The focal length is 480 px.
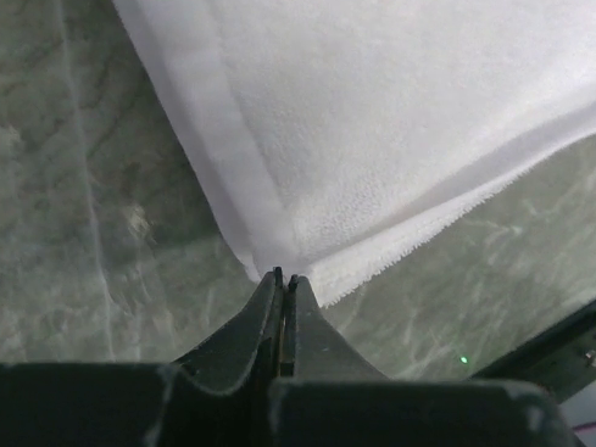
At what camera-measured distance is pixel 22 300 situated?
148mm

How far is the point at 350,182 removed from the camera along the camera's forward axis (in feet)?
0.532

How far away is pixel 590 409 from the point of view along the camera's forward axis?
0.455 m

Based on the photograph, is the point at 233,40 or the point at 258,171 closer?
the point at 233,40

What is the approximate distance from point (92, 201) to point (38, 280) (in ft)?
0.104

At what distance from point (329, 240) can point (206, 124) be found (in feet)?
0.202

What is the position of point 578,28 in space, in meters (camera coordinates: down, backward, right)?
(-0.070, -0.168, 0.101)

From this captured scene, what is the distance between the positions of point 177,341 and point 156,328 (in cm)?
1.2

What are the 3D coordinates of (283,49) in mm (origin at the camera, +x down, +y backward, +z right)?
(-48, -133, -4)

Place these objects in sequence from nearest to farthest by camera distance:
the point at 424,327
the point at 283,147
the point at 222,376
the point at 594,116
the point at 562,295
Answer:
the point at 222,376
the point at 283,147
the point at 594,116
the point at 424,327
the point at 562,295

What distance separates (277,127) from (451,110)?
0.210 feet

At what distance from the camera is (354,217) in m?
0.170

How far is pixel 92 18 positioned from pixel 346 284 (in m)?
0.130

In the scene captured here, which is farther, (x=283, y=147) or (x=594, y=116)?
(x=594, y=116)

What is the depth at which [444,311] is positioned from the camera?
252mm

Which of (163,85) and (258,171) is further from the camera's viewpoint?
(258,171)

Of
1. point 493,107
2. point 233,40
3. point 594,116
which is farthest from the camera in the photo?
point 594,116

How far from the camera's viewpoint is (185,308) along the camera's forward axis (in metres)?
0.177

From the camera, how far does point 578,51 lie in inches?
6.78

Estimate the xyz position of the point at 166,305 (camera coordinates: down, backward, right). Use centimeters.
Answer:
(2.9, -17.2, -4.7)

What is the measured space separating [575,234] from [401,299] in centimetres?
11.8

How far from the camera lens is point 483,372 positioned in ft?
1.030

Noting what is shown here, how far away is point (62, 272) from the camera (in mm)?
148
